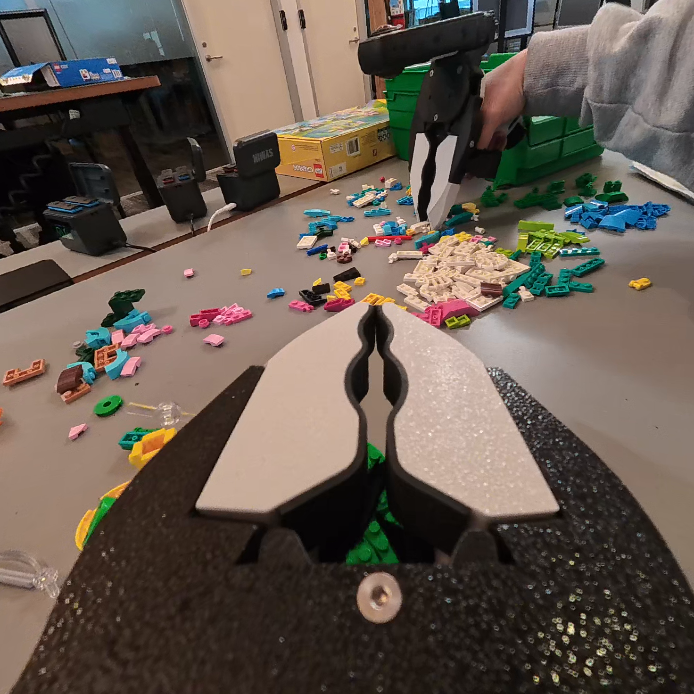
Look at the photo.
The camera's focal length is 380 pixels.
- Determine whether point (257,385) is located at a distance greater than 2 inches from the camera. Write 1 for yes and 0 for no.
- 1
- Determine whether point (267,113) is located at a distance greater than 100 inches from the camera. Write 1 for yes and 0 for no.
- 1
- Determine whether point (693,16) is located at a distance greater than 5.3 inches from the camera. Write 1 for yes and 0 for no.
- 1
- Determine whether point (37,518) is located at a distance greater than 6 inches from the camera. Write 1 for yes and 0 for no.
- 1
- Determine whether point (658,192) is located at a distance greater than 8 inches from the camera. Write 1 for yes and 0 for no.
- 1
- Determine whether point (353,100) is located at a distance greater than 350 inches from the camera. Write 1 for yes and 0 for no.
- 0
